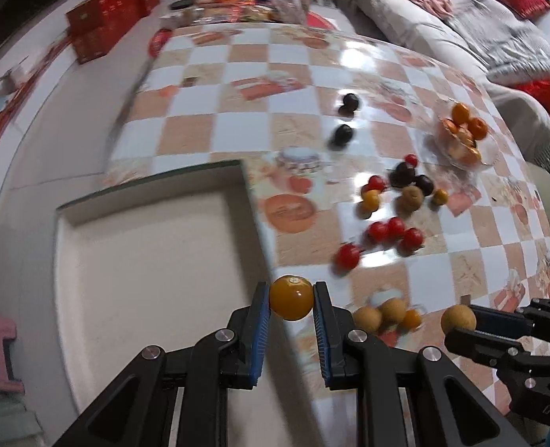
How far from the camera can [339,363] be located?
68mm

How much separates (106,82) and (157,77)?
1.37 m

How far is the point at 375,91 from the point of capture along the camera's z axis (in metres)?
0.32

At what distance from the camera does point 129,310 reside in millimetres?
180

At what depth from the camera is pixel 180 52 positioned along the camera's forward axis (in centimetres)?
32.6

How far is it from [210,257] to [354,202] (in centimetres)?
15.1

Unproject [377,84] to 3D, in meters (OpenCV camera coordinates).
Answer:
(0.166, -0.232, 0.330)

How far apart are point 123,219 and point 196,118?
146 millimetres

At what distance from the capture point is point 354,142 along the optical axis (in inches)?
10.77

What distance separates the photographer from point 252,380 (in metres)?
0.07

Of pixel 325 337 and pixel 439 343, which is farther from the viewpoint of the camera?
pixel 439 343

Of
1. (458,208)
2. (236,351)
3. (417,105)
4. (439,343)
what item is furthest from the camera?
(417,105)

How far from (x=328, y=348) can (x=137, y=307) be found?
18.0 centimetres

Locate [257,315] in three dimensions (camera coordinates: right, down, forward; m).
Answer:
(-0.007, 0.036, 0.091)

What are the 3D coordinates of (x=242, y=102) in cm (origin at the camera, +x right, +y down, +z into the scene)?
(-4.3, -15.4, 28.4)

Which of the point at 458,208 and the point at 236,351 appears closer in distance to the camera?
the point at 236,351

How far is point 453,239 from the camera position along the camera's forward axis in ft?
0.77

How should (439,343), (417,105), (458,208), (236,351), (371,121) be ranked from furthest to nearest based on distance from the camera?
(417,105) → (371,121) → (458,208) → (439,343) → (236,351)

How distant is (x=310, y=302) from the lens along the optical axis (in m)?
0.11

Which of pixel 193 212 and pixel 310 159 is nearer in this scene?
pixel 193 212

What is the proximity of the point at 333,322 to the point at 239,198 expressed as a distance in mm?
167

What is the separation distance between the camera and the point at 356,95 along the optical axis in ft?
1.02

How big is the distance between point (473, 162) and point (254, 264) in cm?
30.4
